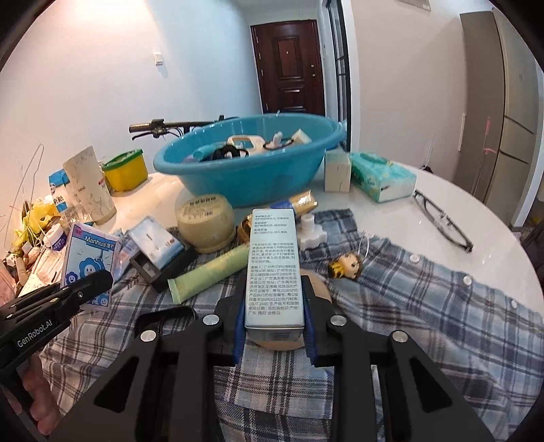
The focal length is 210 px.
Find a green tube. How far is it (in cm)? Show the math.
Location: (189, 284)
Edges: (206, 263), (215, 283)
Apparent size = √((215 - 206)² + (283 - 263)²) = 22 px
True size ≈ 2.3 cm
Distance = focal length · true size / apparent size = 210 · 2.3 / 22 = 22.0 cm
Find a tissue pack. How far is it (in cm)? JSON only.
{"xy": [384, 180], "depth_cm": 27.3}
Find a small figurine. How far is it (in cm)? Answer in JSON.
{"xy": [348, 266], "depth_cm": 18.9}
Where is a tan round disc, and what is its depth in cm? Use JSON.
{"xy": [320, 289], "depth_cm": 17.5}
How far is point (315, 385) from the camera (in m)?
0.118
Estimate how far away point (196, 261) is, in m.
0.240
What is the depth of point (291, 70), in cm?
304.5
